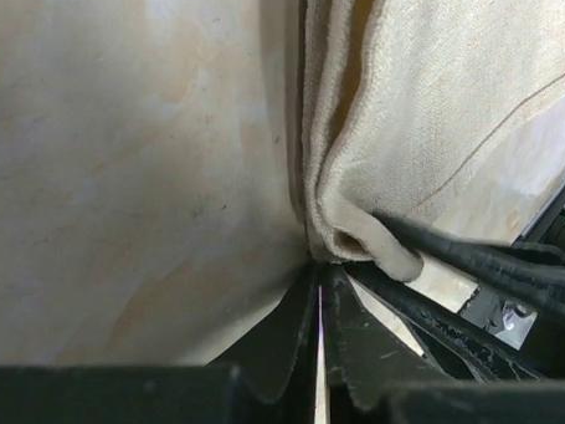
The spot at pixel [21, 165] lies at roughly 7.2 centimetres from the camera.
A straight line from the spot at pixel [463, 301] to the spot at pixel [237, 172] would be 28.0 centimetres long.
Looking at the spot at pixel [463, 301] and the spot at pixel [237, 172], what sits nearer the lens is the spot at pixel [237, 172].
As for the spot at pixel [266, 215] and the spot at pixel [107, 9], the farther away is the spot at pixel [266, 215].
The distance from the camera to the spot at pixel [121, 250] comes out to 9.3 centimetres.
The direct distance between the spot at pixel [266, 215] and the spot at pixel [21, 165] works out to 5.9 centimetres.
